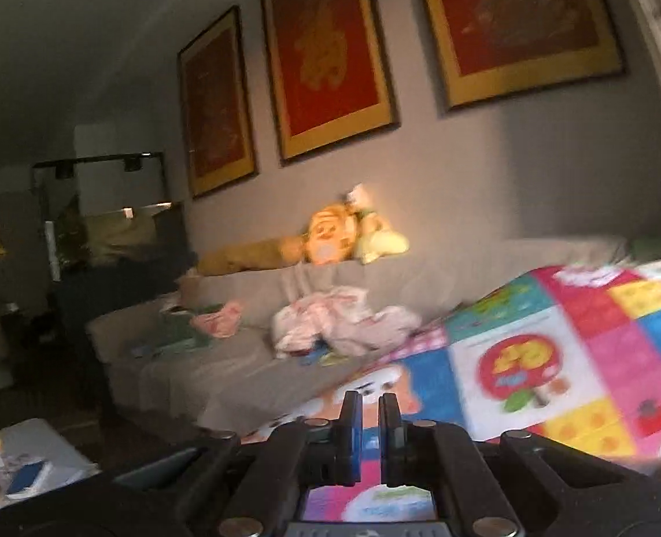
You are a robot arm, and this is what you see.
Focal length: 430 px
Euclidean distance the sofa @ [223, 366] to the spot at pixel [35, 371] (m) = 2.85
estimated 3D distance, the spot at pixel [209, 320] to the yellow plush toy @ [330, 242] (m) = 0.67
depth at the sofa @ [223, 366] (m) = 1.47
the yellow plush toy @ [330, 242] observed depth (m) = 1.82
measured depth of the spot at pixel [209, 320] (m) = 1.94
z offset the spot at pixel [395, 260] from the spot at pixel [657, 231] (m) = 0.47
